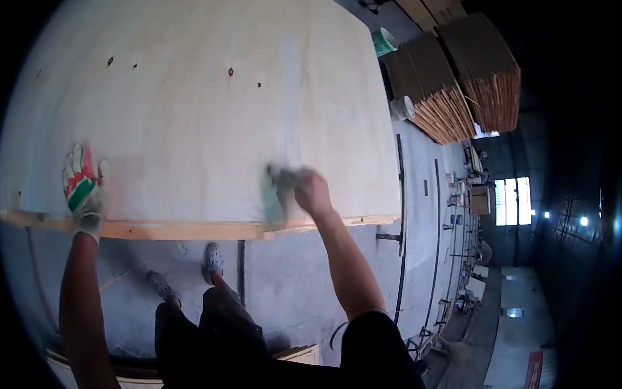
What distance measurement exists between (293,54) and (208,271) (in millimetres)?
1288

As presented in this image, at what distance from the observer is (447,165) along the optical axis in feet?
14.156

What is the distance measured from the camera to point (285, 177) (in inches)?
19.89

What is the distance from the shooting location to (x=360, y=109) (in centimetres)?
77.4

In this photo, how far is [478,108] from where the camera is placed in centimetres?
215.8

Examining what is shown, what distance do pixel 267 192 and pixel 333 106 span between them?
0.401 metres

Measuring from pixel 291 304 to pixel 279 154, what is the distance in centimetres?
145.5

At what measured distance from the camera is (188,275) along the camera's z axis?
1071 millimetres

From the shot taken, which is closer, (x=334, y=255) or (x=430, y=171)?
(x=334, y=255)

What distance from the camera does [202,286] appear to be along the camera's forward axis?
1.122m

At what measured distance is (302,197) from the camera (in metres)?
0.473

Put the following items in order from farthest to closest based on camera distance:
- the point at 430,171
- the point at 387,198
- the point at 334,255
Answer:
the point at 430,171, the point at 387,198, the point at 334,255

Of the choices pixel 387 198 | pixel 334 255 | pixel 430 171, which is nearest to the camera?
pixel 334 255

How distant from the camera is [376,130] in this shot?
827mm

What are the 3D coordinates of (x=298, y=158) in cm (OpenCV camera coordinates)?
(-3.6, -10.1, 57.0)

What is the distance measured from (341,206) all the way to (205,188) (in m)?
0.416

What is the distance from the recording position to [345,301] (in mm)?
389

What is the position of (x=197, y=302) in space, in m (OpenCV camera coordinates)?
(-0.744, 0.711, 1.047)

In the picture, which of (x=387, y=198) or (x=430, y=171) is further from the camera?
(x=430, y=171)

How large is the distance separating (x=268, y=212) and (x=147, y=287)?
105.5cm

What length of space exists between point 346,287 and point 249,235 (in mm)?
256

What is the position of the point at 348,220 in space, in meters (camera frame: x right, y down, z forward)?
(0.127, 0.088, 0.678)
